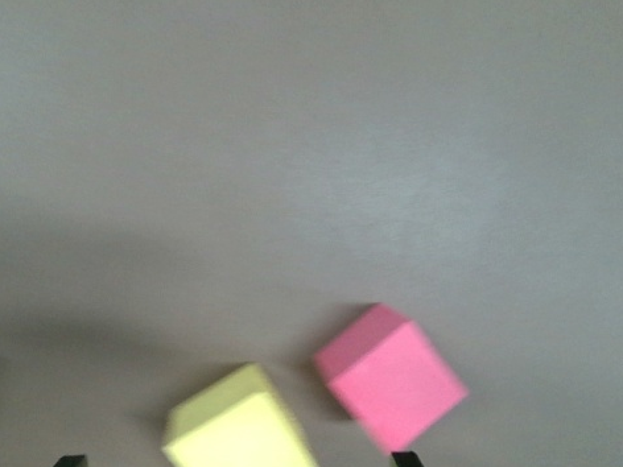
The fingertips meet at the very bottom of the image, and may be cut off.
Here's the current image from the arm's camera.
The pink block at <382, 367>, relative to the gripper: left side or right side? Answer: right
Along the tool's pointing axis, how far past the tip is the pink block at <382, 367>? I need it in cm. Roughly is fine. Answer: 13
